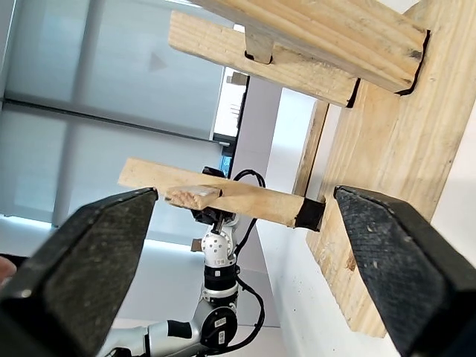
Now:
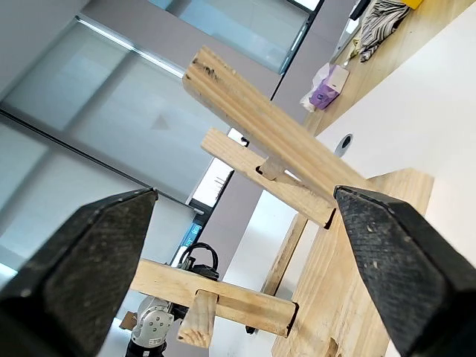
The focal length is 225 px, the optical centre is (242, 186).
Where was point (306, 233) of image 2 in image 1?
[329, 117]
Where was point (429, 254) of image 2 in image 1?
on the gripper
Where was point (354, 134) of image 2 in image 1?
out of view
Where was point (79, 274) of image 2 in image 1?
on the gripper
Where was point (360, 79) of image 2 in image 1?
out of view
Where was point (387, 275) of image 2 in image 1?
on the gripper
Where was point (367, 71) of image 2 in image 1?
out of view
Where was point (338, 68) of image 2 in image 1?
out of view
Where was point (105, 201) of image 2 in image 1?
on the gripper
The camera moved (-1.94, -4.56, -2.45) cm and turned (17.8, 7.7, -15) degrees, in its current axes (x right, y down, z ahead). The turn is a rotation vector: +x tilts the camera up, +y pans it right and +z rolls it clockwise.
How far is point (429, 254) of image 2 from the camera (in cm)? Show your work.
In image 1: it moves with the camera, so can't triangulate
Depth by eye ≈ 5.4 cm
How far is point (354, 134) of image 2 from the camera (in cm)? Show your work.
In image 1: out of view, so can't triangulate
Depth by eye ≈ 38.9 cm
